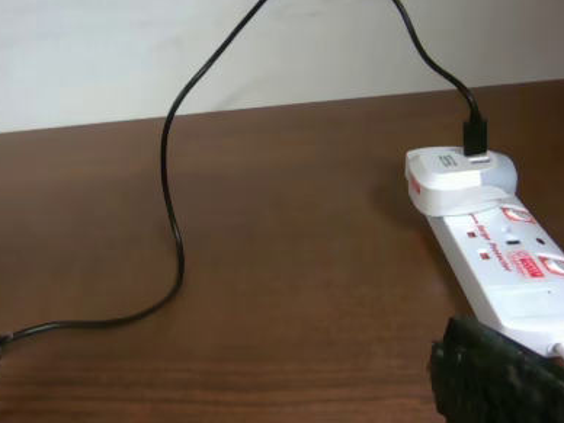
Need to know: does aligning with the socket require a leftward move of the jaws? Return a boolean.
false
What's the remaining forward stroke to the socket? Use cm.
17.1 centimetres
